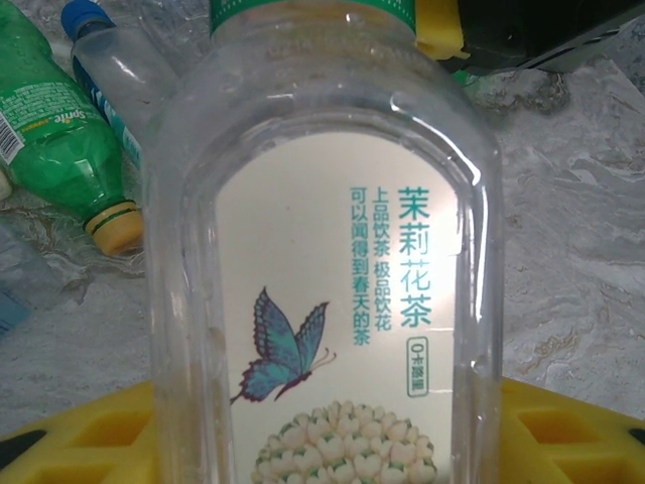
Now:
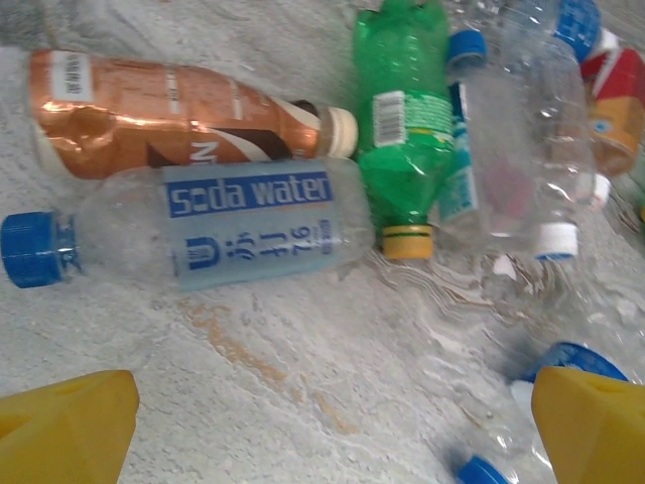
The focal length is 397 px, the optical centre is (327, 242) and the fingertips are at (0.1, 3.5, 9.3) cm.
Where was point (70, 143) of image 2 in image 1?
out of view
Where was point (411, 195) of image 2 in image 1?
[81, 184]
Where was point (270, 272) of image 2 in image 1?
out of view
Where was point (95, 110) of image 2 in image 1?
out of view
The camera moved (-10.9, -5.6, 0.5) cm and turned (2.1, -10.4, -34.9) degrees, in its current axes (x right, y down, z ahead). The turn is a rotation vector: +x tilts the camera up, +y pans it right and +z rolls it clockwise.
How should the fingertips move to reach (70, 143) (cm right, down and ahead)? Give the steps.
Same point in image 1: out of view, so can't triangulate
Depth by eye ≈ 16.2 cm
Right of the camera ≈ -10.7 cm
Down from the camera ≈ -4.1 cm
Offset = (right, down, depth) − fingertips = (-10.7, -4.1, 16.2) − (0.1, 3.5, 9.3) = (-10.8, -7.6, 6.9) cm
Between the fingers? no
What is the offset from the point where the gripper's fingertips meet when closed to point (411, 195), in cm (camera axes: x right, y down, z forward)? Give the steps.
Same point in image 1: (81, 184)
Lens distortion: small
Without the rotation = (81, 184) rotated by (-2.1, 10.4, 34.9) degrees = (234, 103)
Disparity in x = 234 − 411 = -177 px
Pixels from centre = 234 − 327 = -93 px
Depth = (focal length × move right − pixels from centre × move ahead) / disparity = (397 × (-10.9) − (-93) × 0.5) / (-177) = (-4327.3 − (-46.5)) / (-177) = -4280.8 / (-177) = 24.2 cm
Right of the camera = (x − centre x) × depth / focal length = (411 − 327) × 24.2 / 397 = 5.1 cm
Down from the camera = (y − centre y) × depth / focal length = (195 − 242) × 24.2 / 397 = -2.9 cm
Offset = (right, down, depth) − fingertips = (5.1, -2.9, 24.2) − (0.1, 3.5, 9.3) = (5.0, -6.4, 14.9) cm
Between the fingers? no
